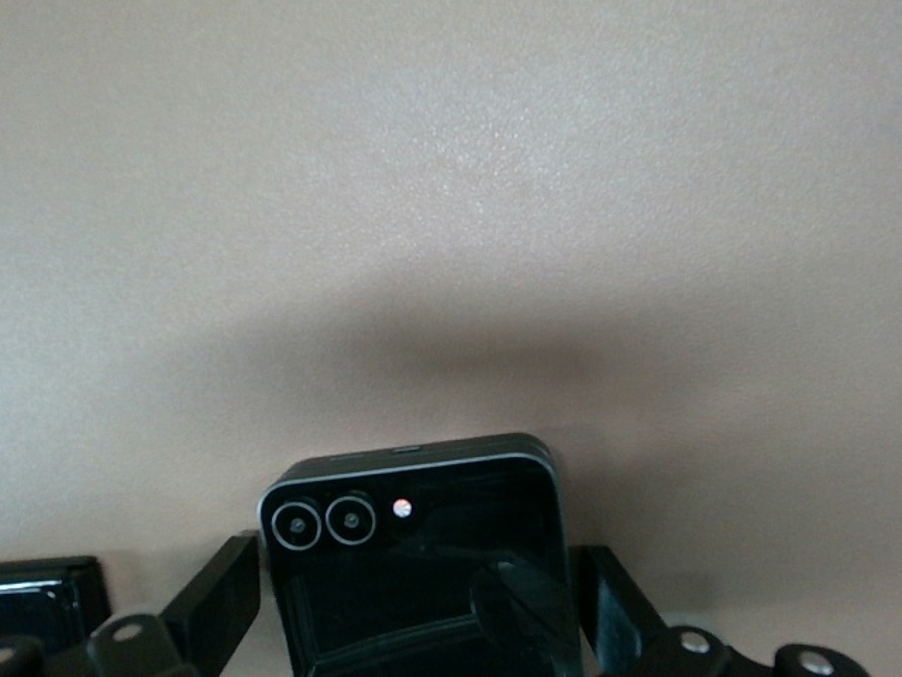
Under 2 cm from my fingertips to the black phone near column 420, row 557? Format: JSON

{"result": false}

